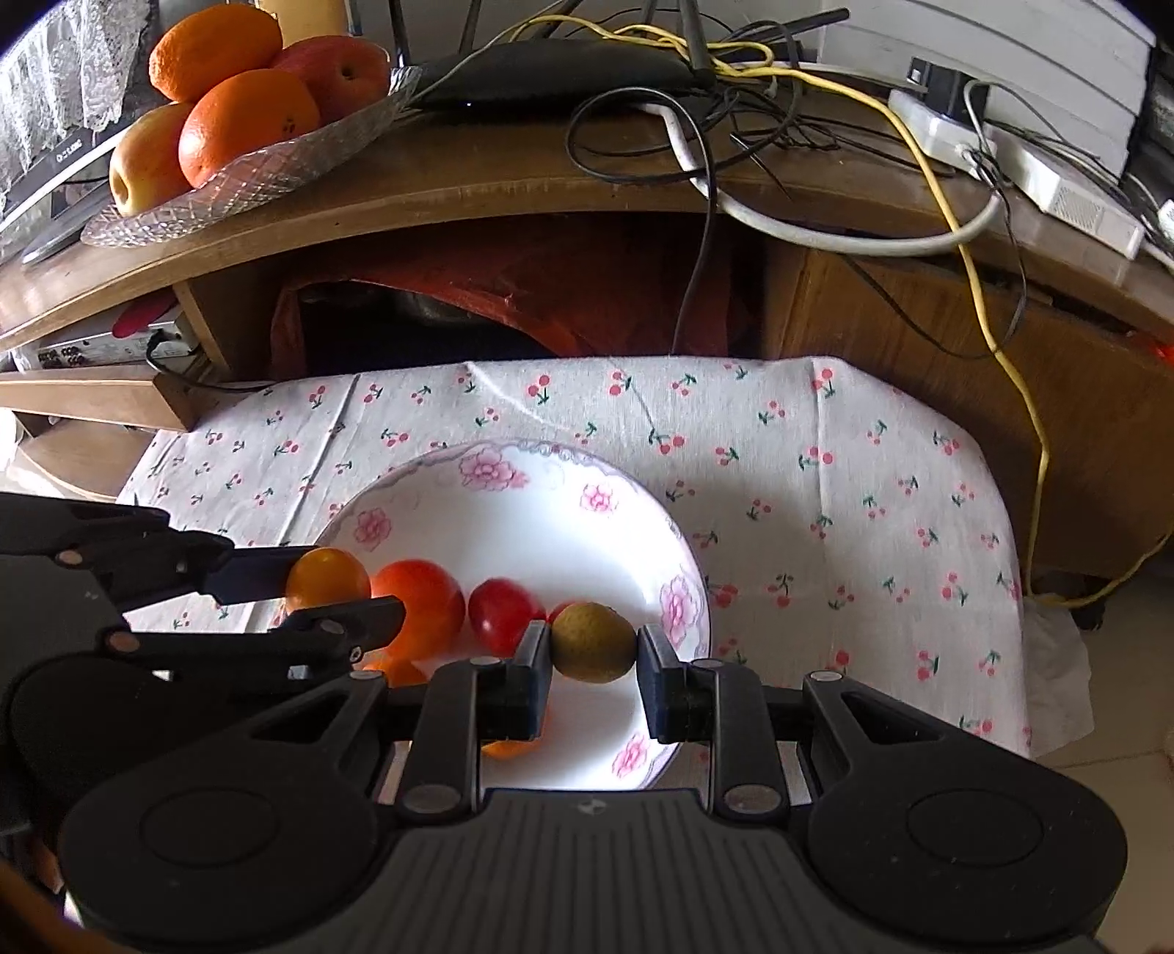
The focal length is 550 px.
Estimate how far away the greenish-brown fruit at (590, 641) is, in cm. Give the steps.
Physical span ≈ 2.2 cm
Edges: (589, 602), (593, 683)
Span in the image = sqrt((593 - 589)^2 + (683 - 602)^2) = 81 px
Depth = focal length * physical span / span in the image = 550 * 2.2 / 81 = 14.9 cm
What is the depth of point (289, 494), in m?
0.294
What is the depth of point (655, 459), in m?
0.286
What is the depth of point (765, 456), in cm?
27.5
